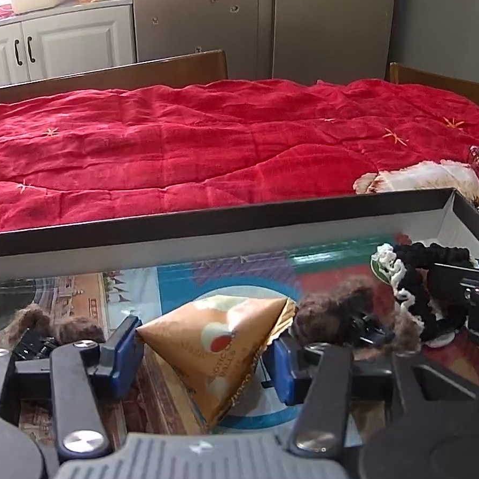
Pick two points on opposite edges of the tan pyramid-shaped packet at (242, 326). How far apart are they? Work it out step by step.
Real size ≈ 4.6 cm
Edge pixels: (178, 375), (282, 297)
Size in pixels = √((282 - 178)² + (375 - 297)²) = 130 px
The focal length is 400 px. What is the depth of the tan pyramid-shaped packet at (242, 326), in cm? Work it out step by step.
Depth = focal length × real size / size in pixels = 400 × 4.6 / 130 = 14.2 cm
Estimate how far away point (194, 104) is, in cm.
41.7
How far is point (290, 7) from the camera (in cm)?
113.6
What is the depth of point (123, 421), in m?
0.149
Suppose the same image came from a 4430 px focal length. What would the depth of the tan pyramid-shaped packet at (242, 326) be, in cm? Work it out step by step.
Depth = focal length × real size / size in pixels = 4430 × 4.6 / 130 = 156.8 cm
